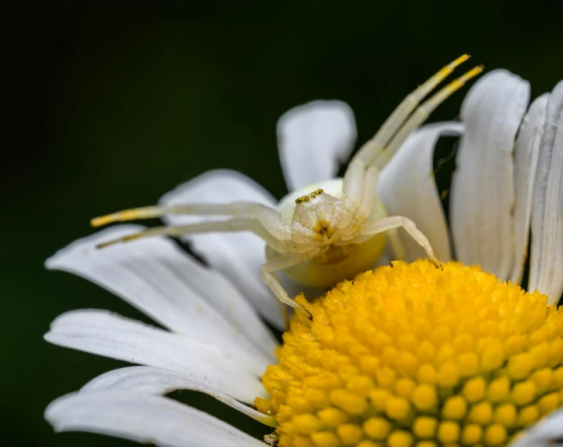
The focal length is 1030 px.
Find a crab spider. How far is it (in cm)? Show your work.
Location: (324, 212)
Edges: (98, 246), (481, 70)
Size in the image = sqrt((481 - 98)^2 + (246 - 70)^2) = 422 px
Physical size ≈ 1.7 cm
Depth = focal length * physical size / size in the image = 1030 * 1.7 / 422 = 4.1 cm
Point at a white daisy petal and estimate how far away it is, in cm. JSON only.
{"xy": [169, 289], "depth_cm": 4.5}
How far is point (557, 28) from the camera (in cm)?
5.0
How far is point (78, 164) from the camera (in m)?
0.057
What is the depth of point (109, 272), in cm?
4.5
